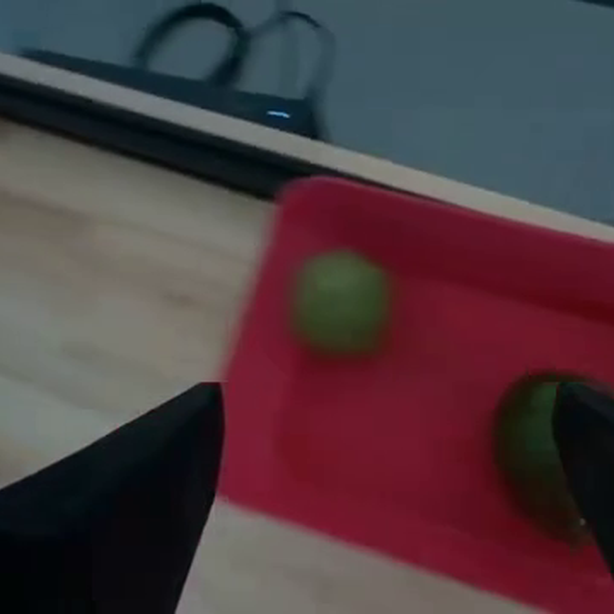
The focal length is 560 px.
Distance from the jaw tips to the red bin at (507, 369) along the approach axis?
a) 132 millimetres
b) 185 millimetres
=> a
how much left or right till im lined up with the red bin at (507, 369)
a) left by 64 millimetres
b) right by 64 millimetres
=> b
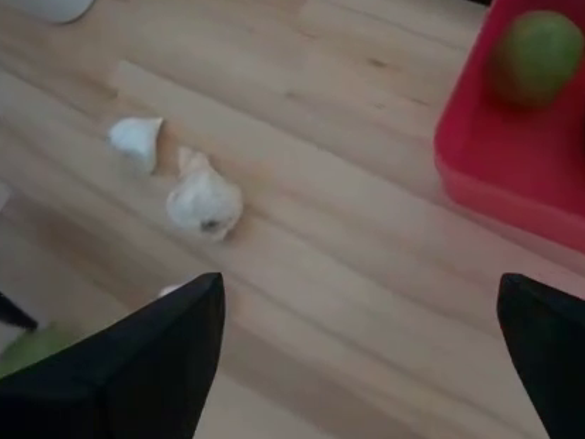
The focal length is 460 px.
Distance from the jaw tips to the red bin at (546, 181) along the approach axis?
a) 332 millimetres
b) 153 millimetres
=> b
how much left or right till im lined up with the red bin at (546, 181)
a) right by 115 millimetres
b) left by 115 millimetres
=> a
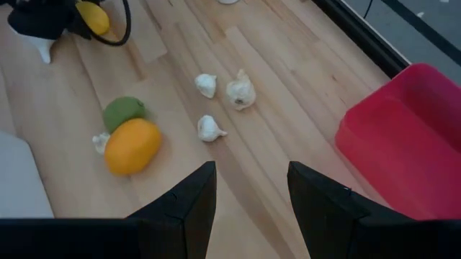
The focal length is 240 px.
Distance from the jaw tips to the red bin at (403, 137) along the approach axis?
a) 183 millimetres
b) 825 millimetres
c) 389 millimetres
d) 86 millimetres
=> a
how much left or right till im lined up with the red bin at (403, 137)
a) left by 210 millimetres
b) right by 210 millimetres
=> b
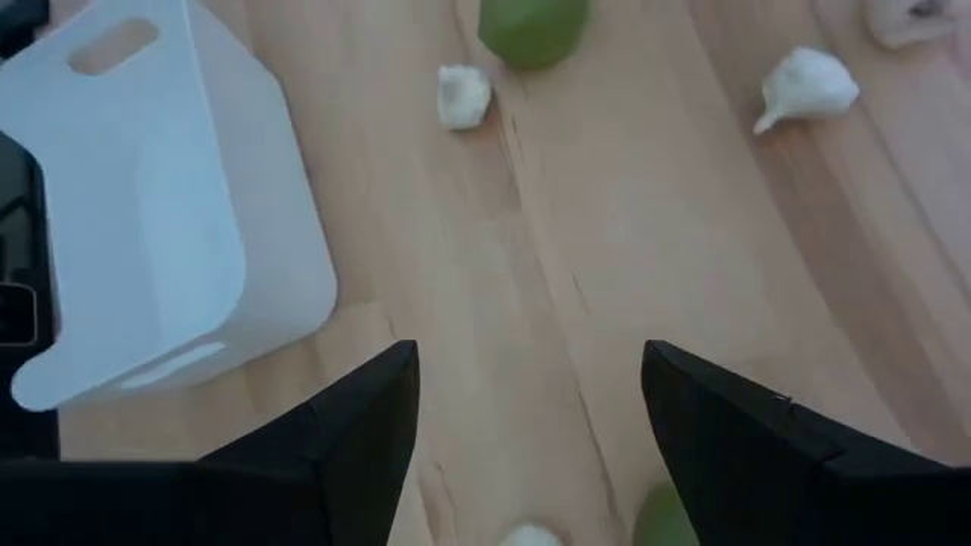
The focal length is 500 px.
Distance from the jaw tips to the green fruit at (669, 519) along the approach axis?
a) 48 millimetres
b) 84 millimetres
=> a
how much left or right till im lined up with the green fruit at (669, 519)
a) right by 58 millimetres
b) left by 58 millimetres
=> a
